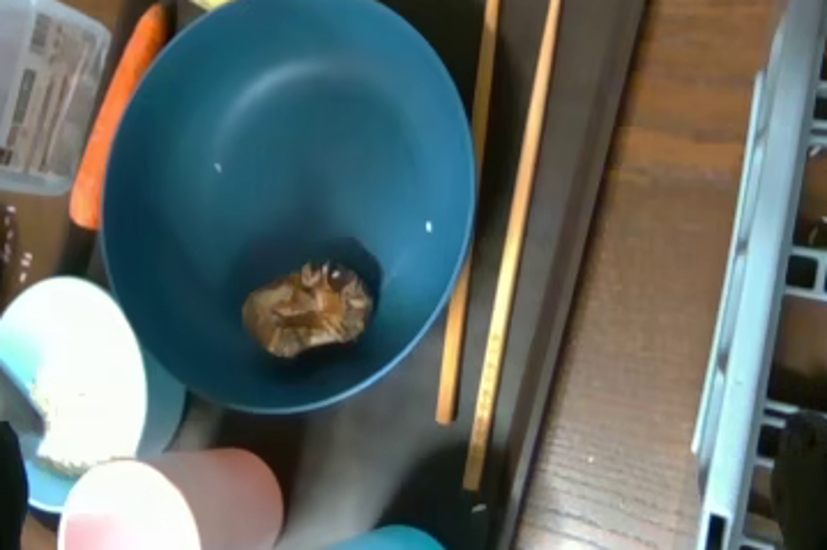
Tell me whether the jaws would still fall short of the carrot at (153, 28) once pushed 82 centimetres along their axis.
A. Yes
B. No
B.
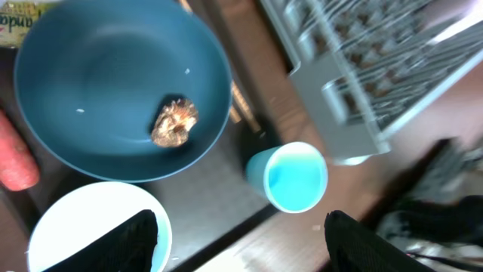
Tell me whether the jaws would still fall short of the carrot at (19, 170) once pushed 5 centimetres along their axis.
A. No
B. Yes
B.
